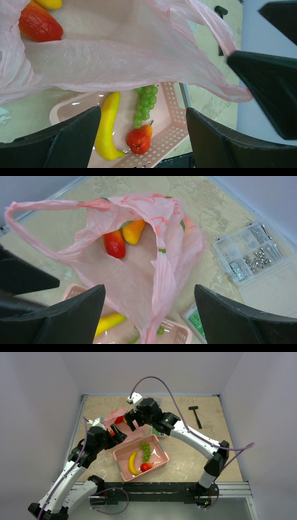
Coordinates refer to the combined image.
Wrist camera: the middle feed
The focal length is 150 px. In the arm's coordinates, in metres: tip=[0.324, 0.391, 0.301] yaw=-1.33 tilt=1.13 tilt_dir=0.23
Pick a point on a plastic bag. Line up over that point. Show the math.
Plastic bag: pixel (140, 277)
Where the gripper would land: (148, 304)
Error right in the picture: about -0.021 m
Error up in the picture: about 0.059 m
Picture right, in the arm's axes = (cos(yaw), sin(yaw)) = (cos(-1.33), sin(-1.33)) = (0.238, -0.971)
Picture up, in the arm's axes = (-sin(yaw), cos(yaw)) = (0.971, 0.238)
Move = error right * picture right + error up * picture up = -0.021 * (0.238, -0.971) + 0.059 * (0.971, 0.238) = (0.052, 0.034) m
New position = tip + move = (0.324, 0.391) + (0.052, 0.034) = (0.376, 0.425) m
Distance to move = sqrt(0.052^2 + 0.034^2) = 0.062 m
Lined up already (within 0.02 m)? 0.062 >= 0.02, so no
